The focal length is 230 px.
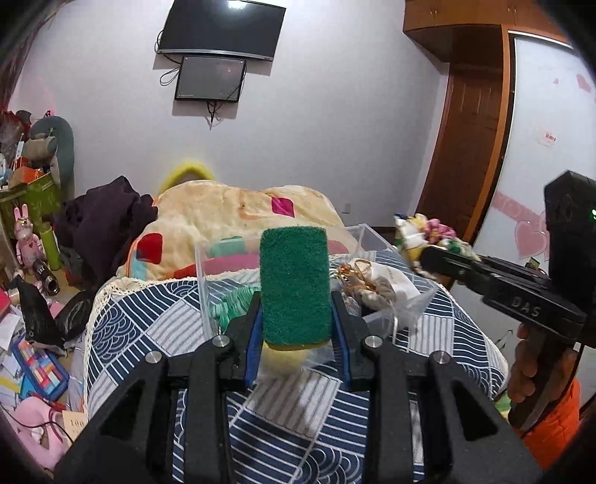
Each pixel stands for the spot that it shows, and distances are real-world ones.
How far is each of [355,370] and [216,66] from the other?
1508 millimetres

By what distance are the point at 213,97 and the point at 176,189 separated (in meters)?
0.764

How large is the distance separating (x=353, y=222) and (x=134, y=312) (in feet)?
6.694

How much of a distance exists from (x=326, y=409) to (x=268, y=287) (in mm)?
164

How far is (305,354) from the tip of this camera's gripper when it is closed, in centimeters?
9.1

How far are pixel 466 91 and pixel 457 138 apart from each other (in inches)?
21.42

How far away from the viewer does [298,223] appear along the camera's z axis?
76.3cm

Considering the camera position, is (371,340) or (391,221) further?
(391,221)

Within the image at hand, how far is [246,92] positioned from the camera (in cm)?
122.1

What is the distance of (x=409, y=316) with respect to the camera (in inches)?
9.87

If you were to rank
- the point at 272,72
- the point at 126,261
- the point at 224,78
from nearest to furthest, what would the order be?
the point at 126,261
the point at 224,78
the point at 272,72

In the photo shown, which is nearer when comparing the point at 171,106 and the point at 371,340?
the point at 371,340

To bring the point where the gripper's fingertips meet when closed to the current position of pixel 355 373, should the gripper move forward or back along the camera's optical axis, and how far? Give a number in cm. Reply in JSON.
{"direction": "back", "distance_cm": 6.2}

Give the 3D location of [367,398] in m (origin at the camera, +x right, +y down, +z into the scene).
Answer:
(0.072, 0.165, 0.190)

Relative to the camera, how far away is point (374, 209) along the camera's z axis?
2144 mm

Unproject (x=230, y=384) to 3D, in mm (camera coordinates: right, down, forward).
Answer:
(-24, 51, 68)

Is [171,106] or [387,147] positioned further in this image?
[387,147]

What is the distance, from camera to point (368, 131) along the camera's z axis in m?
1.683

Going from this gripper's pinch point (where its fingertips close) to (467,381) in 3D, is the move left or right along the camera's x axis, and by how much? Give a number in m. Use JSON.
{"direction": "right", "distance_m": 0.058}

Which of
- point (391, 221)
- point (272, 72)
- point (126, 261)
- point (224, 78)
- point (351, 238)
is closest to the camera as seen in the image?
point (351, 238)

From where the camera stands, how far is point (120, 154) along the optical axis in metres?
1.068

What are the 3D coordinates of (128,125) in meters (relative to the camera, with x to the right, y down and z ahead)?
(-1.071, -0.725, 1.004)

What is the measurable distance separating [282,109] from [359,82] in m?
0.678

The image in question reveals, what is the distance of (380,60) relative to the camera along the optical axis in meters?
1.366

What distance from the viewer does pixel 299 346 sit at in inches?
4.04

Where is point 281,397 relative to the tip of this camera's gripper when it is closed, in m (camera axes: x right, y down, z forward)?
(-0.017, 0.120, 0.057)

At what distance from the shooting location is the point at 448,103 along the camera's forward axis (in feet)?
5.452
